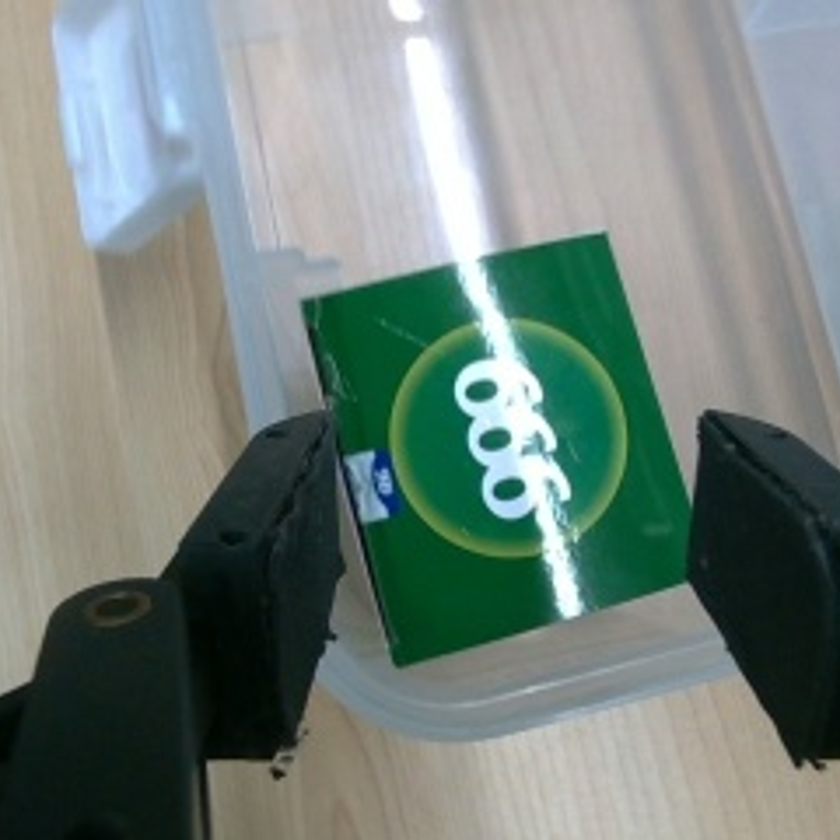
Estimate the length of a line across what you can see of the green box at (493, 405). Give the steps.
Real size ≈ 8.2 cm
Opposite edges: (457, 268), (551, 620)
Size in the image = sqrt((551 - 457)^2 + (620 - 268)^2) = 364 px
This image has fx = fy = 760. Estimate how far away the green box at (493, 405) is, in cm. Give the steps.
Depth = focal length * real size / size in the image = 760 * 8.2 / 364 = 17.1 cm
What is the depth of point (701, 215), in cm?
27.3
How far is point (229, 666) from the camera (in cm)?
7.3
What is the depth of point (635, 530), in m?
0.17
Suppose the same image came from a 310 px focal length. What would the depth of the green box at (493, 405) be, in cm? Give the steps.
Depth = focal length * real size / size in the image = 310 * 8.2 / 364 = 7.0 cm
